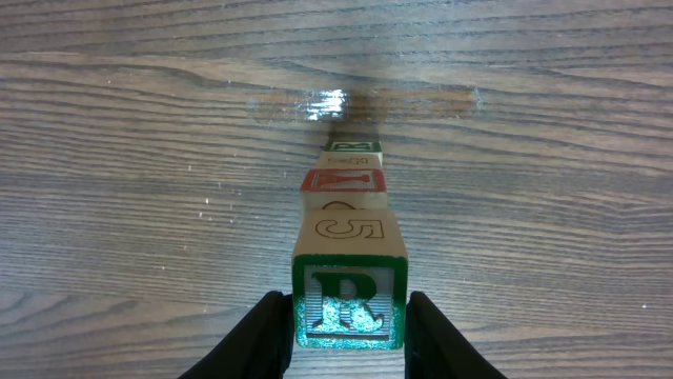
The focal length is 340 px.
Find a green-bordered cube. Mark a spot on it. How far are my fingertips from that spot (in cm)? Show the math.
Where the fingertips would meet: pixel (334, 311), depth ~ 9.5 cm
Green-bordered cube: pixel (349, 258), depth ~ 8.8 cm
Forward = object depth - fingertip depth = 8.8 - 9.5 = -0.7 cm
Right of the fingertips ~ 0.4 cm
Down from the fingertips ~ -1.6 cm
Distance = sqrt(forward**2 + right**2 + down**2) = sqrt((-0.7)**2 + 0.4**2 + (-1.6)**2) = 1.8 cm
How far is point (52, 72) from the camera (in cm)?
19.6
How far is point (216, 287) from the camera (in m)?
0.23
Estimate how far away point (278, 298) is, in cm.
8.7
